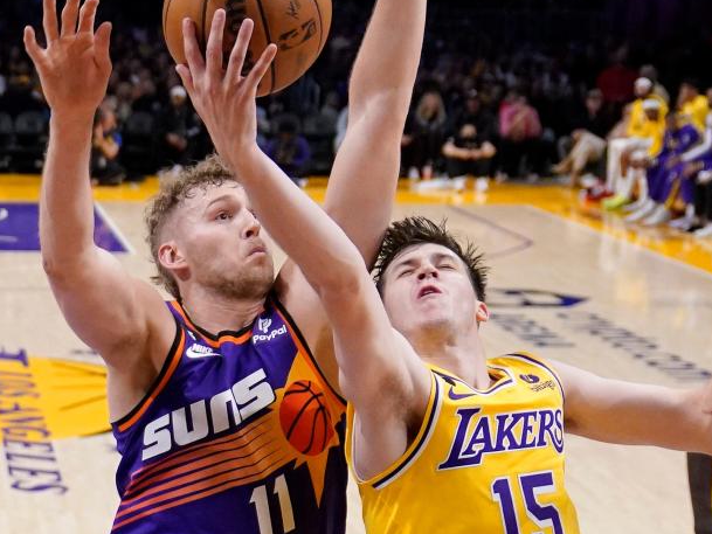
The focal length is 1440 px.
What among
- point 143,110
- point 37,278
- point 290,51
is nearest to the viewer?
point 290,51

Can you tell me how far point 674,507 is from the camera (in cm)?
680

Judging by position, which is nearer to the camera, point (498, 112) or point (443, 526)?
point (443, 526)

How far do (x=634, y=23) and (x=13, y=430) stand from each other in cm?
1997

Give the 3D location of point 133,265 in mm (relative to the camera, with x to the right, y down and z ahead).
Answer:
(-1884, -10, 12239)

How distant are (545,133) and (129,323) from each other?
763 inches

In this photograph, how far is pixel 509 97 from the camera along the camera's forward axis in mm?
21293

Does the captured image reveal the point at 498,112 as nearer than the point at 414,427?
No

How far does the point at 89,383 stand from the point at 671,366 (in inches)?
146

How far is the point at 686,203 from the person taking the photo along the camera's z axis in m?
16.8

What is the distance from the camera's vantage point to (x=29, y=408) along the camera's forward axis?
794 cm

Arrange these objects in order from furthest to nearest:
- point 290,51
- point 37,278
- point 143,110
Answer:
point 143,110, point 37,278, point 290,51

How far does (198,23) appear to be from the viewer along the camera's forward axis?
2.72m

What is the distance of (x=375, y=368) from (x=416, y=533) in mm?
379

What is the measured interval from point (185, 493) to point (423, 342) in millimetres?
604

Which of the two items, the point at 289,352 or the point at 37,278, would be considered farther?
the point at 37,278

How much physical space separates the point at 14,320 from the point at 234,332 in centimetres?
752

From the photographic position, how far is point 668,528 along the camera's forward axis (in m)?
6.50

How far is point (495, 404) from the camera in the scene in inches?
116

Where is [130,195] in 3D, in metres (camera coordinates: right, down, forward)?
(-2.82, -0.89, 18.05)

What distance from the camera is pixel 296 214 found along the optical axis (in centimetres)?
249

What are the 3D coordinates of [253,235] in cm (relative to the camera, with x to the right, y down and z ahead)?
(-22, -7, 308)

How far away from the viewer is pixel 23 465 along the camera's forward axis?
7.03 metres
